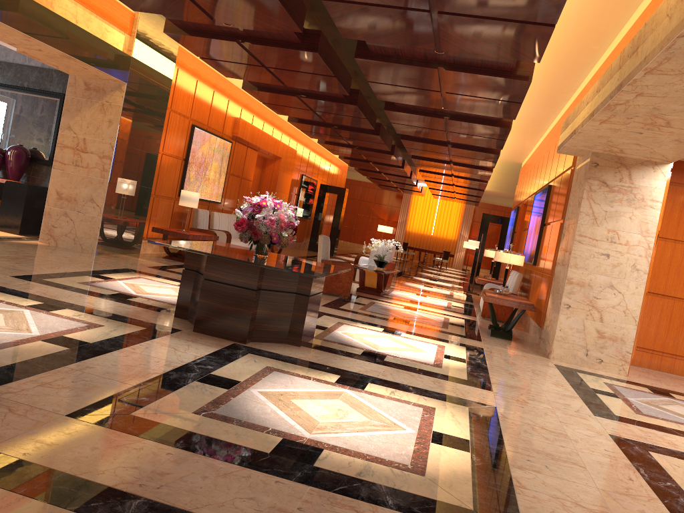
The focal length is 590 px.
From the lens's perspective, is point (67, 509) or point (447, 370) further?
point (447, 370)

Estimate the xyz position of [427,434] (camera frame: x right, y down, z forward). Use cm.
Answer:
(55, 129, 379)

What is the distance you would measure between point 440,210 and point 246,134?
64.5 ft

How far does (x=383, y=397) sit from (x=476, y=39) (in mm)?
3650

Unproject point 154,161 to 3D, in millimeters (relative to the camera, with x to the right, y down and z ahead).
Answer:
(-3324, -1269, 10500)

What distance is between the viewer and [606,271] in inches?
297

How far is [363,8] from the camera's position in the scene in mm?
5658

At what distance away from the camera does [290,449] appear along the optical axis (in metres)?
3.13

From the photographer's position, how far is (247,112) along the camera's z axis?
46.9ft

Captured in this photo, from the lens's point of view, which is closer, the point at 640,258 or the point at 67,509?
the point at 67,509

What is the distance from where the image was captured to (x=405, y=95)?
8.89 meters

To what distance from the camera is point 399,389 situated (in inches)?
188

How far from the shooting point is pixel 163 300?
6.59 meters

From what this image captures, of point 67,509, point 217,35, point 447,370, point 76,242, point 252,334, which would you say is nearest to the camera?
point 67,509

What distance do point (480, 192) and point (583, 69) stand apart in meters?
13.0

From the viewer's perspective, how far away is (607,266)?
7.54 metres

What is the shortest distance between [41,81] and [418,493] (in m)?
10.6

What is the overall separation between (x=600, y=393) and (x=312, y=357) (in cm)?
312

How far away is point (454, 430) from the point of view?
3978 mm

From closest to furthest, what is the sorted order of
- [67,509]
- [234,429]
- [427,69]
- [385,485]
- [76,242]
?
1. [67,509]
2. [385,485]
3. [234,429]
4. [427,69]
5. [76,242]

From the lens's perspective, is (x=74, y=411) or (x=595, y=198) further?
(x=595, y=198)

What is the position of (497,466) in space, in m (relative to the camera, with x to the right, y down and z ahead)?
(0.91, 1.37, 3.46)

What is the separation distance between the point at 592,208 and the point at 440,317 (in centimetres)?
319
